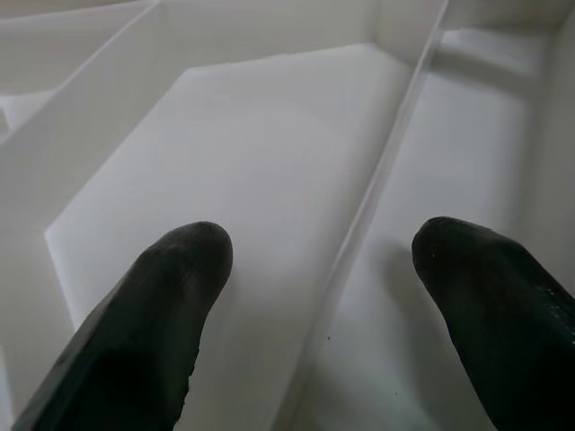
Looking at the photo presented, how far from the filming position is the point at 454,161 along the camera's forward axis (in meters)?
0.139

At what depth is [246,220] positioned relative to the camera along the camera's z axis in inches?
5.13

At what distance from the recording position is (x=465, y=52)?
6.99 inches

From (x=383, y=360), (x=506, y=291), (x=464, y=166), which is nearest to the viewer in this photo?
(x=506, y=291)

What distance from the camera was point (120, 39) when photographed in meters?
0.176

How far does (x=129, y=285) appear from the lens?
66mm

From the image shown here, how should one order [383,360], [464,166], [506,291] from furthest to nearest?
[464,166] → [383,360] → [506,291]

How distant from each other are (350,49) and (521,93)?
8.6 centimetres

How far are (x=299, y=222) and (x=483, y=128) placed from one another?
88 millimetres

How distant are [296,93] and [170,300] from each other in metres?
0.138

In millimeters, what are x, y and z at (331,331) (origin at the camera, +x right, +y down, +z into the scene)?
(11, 33, 103)

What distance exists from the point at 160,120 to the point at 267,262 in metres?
0.107

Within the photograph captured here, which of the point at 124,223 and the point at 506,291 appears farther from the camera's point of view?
the point at 124,223

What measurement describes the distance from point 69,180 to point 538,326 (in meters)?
0.172

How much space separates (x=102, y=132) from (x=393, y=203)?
136 mm

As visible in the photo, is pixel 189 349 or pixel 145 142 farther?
pixel 145 142

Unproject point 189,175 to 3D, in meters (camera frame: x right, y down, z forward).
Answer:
(-0.044, -0.017, 0.158)

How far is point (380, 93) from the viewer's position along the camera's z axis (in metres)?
0.170

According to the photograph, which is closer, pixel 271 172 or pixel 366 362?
pixel 366 362

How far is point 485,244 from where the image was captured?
0.245 feet

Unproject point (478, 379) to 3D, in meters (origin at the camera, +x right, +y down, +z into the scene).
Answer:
(0.036, 0.032, 0.070)

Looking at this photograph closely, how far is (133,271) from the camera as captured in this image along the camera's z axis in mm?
72

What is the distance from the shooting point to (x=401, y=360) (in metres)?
0.098
